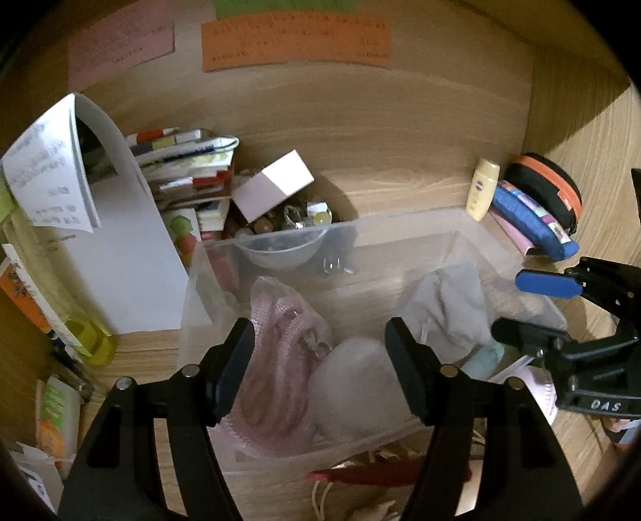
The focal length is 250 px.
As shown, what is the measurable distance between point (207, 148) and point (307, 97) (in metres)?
0.128

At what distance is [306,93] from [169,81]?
0.150 meters

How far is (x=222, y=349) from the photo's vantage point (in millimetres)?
87

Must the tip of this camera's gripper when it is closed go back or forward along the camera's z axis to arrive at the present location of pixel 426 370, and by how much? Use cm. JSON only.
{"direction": "back", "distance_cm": 5.7}

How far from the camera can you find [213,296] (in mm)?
178

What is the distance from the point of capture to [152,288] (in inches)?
6.73

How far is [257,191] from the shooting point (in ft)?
0.677

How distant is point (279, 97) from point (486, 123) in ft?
1.049

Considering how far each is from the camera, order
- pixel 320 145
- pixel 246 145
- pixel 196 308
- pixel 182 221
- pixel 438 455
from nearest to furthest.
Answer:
pixel 438 455
pixel 196 308
pixel 182 221
pixel 246 145
pixel 320 145

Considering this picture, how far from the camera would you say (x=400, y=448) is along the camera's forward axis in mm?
126

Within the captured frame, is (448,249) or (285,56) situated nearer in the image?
(285,56)

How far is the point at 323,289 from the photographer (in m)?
0.246

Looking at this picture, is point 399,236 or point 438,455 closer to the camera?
point 438,455

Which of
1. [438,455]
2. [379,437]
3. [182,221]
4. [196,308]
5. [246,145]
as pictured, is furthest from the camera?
[246,145]

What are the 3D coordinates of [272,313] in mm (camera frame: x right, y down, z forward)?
(-30, 34, 151)

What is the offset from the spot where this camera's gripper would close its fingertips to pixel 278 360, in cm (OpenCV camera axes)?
(-2.5, 2.7, 1.0)

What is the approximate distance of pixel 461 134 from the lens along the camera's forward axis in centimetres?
28.9

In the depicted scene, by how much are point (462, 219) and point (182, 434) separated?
0.268 metres

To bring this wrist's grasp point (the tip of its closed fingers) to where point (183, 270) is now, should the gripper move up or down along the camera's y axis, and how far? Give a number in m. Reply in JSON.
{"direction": "up", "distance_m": 0.026}

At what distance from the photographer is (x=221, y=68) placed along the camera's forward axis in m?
0.178

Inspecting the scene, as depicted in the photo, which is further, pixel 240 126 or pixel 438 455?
pixel 240 126

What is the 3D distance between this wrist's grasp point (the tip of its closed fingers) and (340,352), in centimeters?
3.1

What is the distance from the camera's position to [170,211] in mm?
157

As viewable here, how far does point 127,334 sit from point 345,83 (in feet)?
1.186

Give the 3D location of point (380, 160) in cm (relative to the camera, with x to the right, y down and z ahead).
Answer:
(7.9, -12.7, 29.5)

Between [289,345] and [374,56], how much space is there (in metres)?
0.301

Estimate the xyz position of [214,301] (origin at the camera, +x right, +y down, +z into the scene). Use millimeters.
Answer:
(-82, 33, 177)
